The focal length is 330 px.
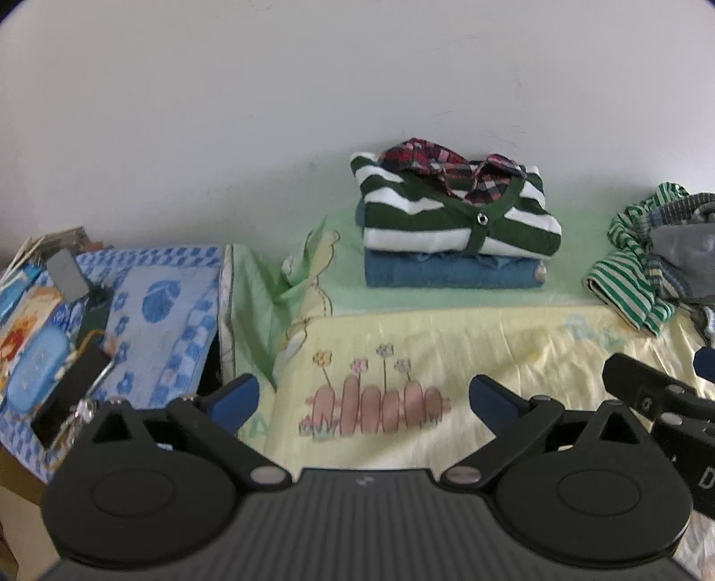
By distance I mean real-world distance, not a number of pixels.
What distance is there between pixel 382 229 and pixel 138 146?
1.578 feet

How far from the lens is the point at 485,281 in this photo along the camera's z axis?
37.2 centimetres

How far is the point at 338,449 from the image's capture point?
0.261 m

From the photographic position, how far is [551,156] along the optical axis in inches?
17.56

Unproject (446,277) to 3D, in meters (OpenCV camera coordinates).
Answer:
(0.088, -0.024, 0.371)

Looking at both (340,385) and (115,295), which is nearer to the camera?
(340,385)

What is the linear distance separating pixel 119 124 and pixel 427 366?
2.070 ft

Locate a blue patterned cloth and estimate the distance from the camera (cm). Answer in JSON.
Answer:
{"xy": [157, 309], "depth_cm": 40.3}

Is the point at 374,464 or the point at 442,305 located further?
the point at 442,305

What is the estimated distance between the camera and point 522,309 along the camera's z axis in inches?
14.13

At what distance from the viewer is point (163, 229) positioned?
22.23 inches

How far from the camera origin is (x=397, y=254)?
0.373 m

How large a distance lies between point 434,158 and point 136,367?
0.491m

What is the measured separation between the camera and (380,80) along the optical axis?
1.289ft

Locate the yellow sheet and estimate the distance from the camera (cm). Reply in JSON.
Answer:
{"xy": [492, 349], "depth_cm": 32.8}

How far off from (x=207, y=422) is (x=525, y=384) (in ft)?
0.977

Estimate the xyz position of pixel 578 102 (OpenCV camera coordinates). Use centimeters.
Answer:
(32.8, -30.6, 37.5)

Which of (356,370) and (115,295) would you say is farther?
(115,295)

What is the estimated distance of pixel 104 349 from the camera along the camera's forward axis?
0.353 metres
